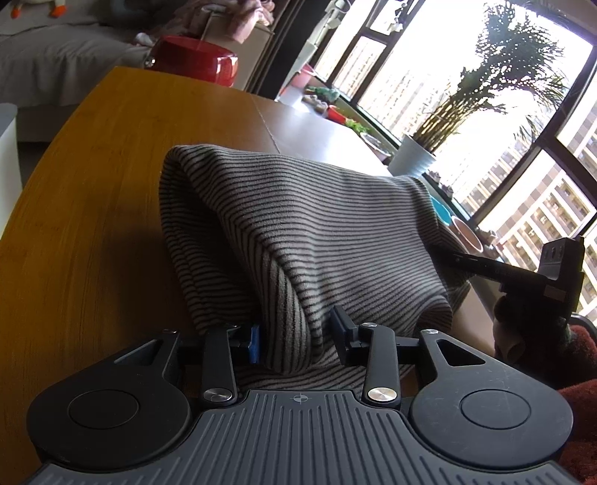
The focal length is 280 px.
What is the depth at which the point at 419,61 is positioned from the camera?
2.187m

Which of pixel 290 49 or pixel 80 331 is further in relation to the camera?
pixel 290 49

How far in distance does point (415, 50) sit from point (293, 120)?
2.796m

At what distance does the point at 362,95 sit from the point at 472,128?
1.492 meters

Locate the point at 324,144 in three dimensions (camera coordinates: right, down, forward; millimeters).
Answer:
(41, -175, 454)

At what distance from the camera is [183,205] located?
0.157 m

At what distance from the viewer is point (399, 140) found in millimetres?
2515

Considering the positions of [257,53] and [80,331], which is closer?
[80,331]

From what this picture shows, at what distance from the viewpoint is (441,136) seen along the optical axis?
183.3 centimetres

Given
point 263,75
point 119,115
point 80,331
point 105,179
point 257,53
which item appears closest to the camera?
point 80,331

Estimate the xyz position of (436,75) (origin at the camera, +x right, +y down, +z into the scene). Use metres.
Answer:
(1.308, -1.642, 2.072)

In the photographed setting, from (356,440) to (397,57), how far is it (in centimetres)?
334.2

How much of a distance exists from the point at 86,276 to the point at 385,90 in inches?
126.17

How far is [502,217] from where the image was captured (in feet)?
5.615

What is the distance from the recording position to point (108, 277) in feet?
0.456

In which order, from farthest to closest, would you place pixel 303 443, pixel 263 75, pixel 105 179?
1. pixel 263 75
2. pixel 105 179
3. pixel 303 443

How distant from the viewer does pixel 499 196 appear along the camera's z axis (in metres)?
1.696

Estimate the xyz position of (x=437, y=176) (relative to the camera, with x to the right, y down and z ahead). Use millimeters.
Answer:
(1157, -599, 2105)

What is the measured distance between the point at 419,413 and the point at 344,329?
0.197 feet

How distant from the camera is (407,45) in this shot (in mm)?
2268

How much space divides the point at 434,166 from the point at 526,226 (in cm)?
95.5

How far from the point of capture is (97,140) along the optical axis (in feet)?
0.674

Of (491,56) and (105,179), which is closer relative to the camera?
(105,179)
